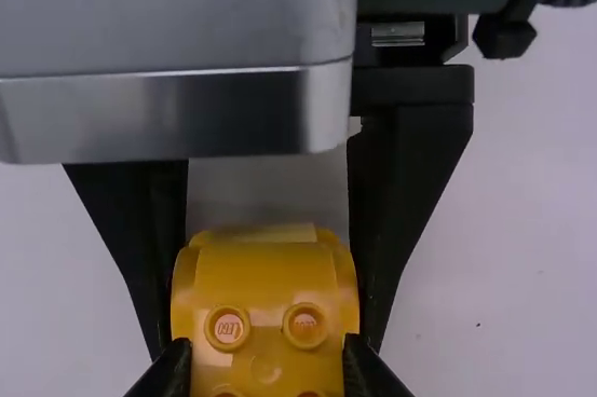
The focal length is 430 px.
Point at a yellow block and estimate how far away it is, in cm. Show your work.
Location: (267, 302)
Edges: (192, 342), (342, 342)
Apparent size = 342 - 192 = 150 px
Real size ≈ 3.2 cm
Depth = focal length · real size / apparent size = 430 · 3.2 / 150 = 9.2 cm
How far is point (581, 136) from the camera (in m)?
0.189
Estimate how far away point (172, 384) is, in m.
0.074
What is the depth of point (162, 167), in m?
0.128
